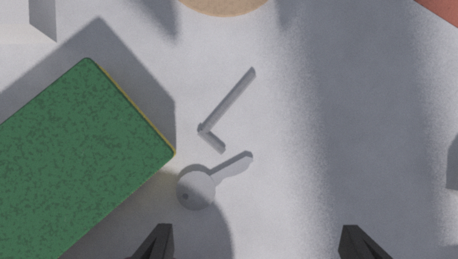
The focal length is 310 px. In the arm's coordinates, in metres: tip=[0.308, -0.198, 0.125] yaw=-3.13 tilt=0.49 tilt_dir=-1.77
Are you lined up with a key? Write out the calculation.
Key: at (206, 184)
Going straight down, the gripper lands at: (229, 194)
Gap right in the picture ≈ -0.015 m
Gap up in the picture ≈ 0.007 m
Picture right, in the arm's axes = (cos(yaw), sin(yaw)) = (cos(-3.13), sin(-3.13)) = (-1.000, -0.012)
Picture up, in the arm's axes = (-sin(yaw), cos(yaw)) = (0.012, -1.000)
Move = gap right · picture right + gap up · picture up = -0.015 · (-1.000, -0.012) + 0.007 · (0.012, -1.000) = (0.015, -0.007) m
Goal = tip + move = (0.308, -0.198) + (0.015, -0.007) = (0.323, -0.205) m
Distance to move = √(0.015² + (-0.007)²) = 0.017 m
Lined up (within 0.02 m)? 0.017 < 0.02, so yes
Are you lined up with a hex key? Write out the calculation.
Hex key: at (222, 112)
Going straight down, the gripper lands at: (229, 194)
Gap right in the picture ≈ -0.005 m
Gap up in the picture ≈ 0.053 m
Picture right, in the arm's axes = (cos(yaw), sin(yaw)) = (cos(-3.13), sin(-3.13)) = (-1.000, -0.012)
Picture up, in the arm's axes = (-sin(yaw), cos(yaw)) = (0.012, -1.000)
Move = gap right · picture right + gap up · picture up = -0.005 · (-1.000, -0.012) + 0.053 · (0.012, -1.000) = (0.006, -0.053) m
Goal = tip + move = (0.308, -0.198) + (0.006, -0.053) = (0.314, -0.251) m
Distance to move = √(0.006² + (-0.053)²) = 0.053 m
Lined up (within 0.02 m)? 0.053 ≥ 0.02, so no
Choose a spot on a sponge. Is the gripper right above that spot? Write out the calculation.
Sponge: at (72, 161)
Going straight down, the gripper lands at: (229, 194)
Gap right in the picture ≈ -0.088 m
Gap up in the picture ≈ 0.023 m
Picture right, in the arm's axes = (cos(yaw), sin(yaw)) = (cos(-3.13), sin(-3.13)) = (-1.000, -0.012)
Picture up, in the arm's axes = (-sin(yaw), cos(yaw)) = (0.012, -1.000)
Move = gap right · picture right + gap up · picture up = -0.088 · (-1.000, -0.012) + 0.023 · (0.012, -1.000) = (0.088, -0.022) m
Goal = tip + move = (0.308, -0.198) + (0.088, -0.022) = (0.396, -0.220) m
Distance to move = √(0.088² + (-0.022)²) = 0.091 m
Lined up (within 0.02 m)? 0.091 ≥ 0.02, so no
